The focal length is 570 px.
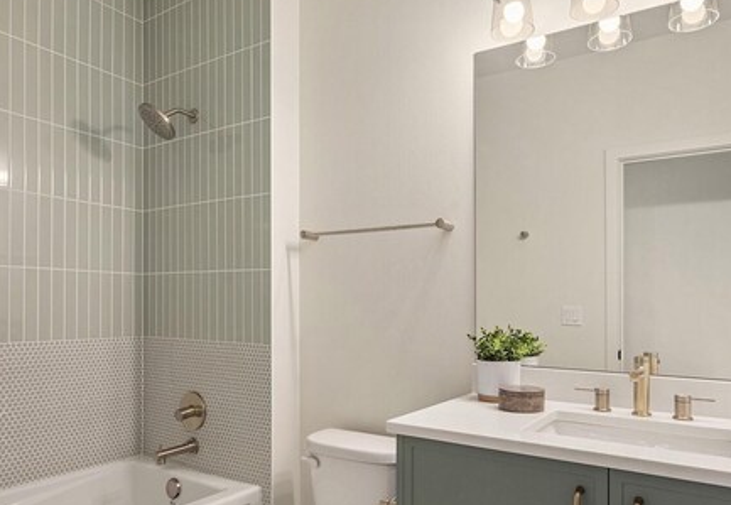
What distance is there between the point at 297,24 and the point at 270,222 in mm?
844

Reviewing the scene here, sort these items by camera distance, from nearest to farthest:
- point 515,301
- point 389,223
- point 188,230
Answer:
point 515,301 < point 389,223 < point 188,230

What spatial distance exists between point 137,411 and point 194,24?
1.74 metres

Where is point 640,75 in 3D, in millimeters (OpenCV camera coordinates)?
(782, -500, 1621)

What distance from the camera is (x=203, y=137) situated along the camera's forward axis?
2.52 meters

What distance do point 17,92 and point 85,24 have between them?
46 centimetres

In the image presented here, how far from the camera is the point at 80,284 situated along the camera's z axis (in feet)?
8.15

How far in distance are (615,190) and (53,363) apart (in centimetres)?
220

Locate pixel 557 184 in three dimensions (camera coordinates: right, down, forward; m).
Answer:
(0.59, -0.21, 1.75)

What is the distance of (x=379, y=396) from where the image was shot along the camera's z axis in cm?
209

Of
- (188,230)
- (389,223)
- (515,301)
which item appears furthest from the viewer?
(188,230)

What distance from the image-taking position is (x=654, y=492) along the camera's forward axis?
3.43ft

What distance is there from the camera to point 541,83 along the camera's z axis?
1.80m

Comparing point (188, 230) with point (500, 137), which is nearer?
point (500, 137)

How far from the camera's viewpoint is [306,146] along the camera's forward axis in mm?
2391

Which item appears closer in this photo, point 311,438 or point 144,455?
point 311,438

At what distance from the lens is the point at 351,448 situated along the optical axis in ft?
6.05

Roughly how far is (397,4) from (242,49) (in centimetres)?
67

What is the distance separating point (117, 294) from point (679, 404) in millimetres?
2283

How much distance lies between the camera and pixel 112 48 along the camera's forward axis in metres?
2.69

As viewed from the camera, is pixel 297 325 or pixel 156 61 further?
pixel 156 61

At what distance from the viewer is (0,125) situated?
2265 millimetres

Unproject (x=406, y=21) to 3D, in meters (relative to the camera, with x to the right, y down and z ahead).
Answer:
(0.15, -0.83, 2.12)
